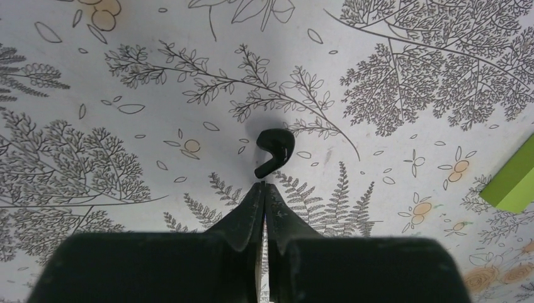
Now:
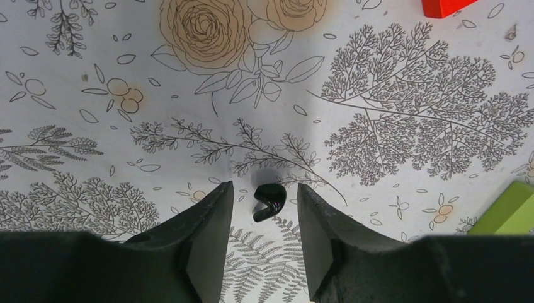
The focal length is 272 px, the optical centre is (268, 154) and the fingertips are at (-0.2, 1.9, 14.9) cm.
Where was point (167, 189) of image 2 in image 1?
[153, 138]
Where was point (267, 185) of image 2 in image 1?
[274, 130]
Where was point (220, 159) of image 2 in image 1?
[218, 98]
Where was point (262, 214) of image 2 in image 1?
[266, 168]
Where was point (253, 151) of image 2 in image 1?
[257, 89]
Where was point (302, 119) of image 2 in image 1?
[316, 49]
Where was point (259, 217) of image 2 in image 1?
[262, 172]
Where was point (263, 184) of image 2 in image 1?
[268, 130]
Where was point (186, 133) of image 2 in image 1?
[177, 62]
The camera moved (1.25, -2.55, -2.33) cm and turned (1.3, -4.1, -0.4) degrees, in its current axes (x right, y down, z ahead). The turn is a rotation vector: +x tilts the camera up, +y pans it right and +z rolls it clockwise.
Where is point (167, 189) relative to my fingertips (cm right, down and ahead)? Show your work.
In image 1: (153, 138)
Lens distortion: small
Corrected for the turn = (153, 138) rotated by (-1.3, 4.1, 0.4) degrees = (176, 144)
Disparity in y = 144 - 189 = -45 px
Pixels from centre = 144 - 154 = -10 px
Depth = (focal length × move down - pixels from centre × move ahead) / disparity = (272 × (-2.55) - (-10) × (-2.33)) / (-45) = (-693.6 - 23.3) / (-45) = -716.9 / (-45) = 15.9 cm
Right of the camera = (x - centre x) × depth / focal length = (167 - 268) × 15.9 / 272 = -5.9 cm
Down from the camera = (y - centre y) × depth / focal length = (189 - 154) × 15.9 / 272 = 2.0 cm
From the fingertips = (right, down, depth) - fingertips = (-5.9, 2.0, 15.9) - (-0.2, 1.9, 14.9) = (-5.7, 0.1, 1.0) cm
If I closed now, would that point be between the fingertips? no
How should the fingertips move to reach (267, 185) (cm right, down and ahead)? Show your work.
In image 1: (274, 130)
Lens distortion: small
Corrected for the turn = (274, 130) rotated by (-1.3, 4.1, 0.4) degrees = (294, 136)
Disparity in y = 136 - 185 = -49 px
Pixels from centre = 136 - 154 = -18 px
Depth = (focal length × move down - pixels from centre × move ahead) / disparity = (272 × (-2.55) - (-18) × (-2.33)) / (-49) = (-693.6 - 41.94) / (-49) = -735.54 / (-49) = 15.0 cm
Right of the camera = (x - centre x) × depth / focal length = (267 - 268) × 15.0 / 272 = -0.1 cm
Down from the camera = (y - centre y) × depth / focal length = (185 - 154) × 15.0 / 272 = 1.7 cm
From the fingertips = (right, down, depth) - fingertips = (-0.1, 1.7, 15.0) - (-0.2, 1.9, 14.9) = (0.1, -0.2, 0.1) cm
If I closed now, would that point be between the fingertips? yes
